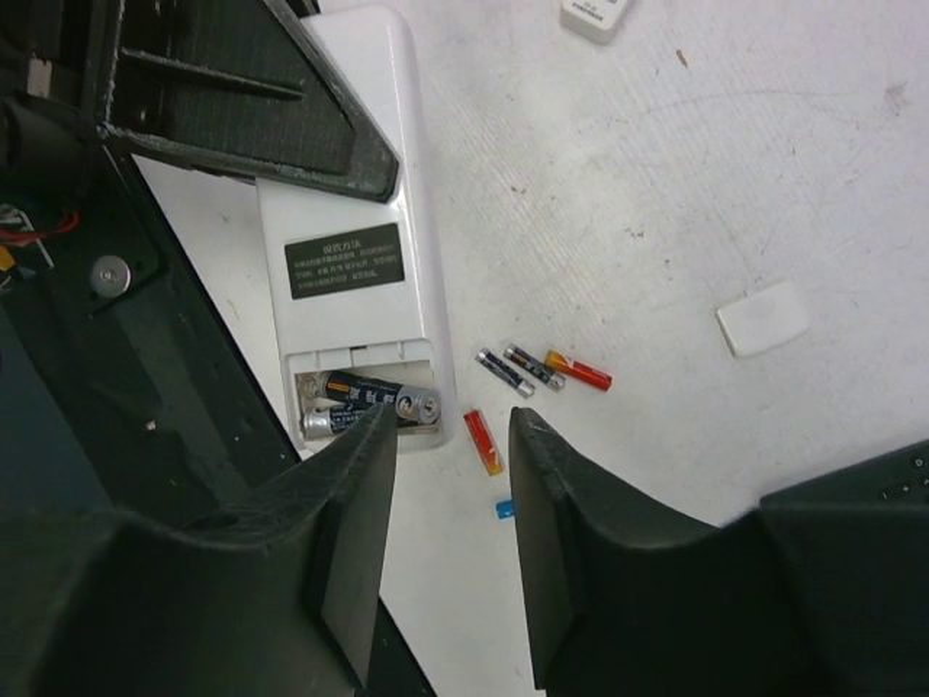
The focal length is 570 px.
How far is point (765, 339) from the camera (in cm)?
35.0
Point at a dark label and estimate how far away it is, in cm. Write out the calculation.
Pixel: (363, 257)
Opposite edges: (340, 234), (350, 289)
Span in the image = sqrt((350 - 340)^2 + (289 - 234)^2) = 56 px
Physical span: about 1.6 cm
Distance from the camera = focal length * physical span / span in the image = 570 * 1.6 / 56 = 16.3 cm
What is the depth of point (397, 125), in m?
0.16
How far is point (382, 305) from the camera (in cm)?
16.6
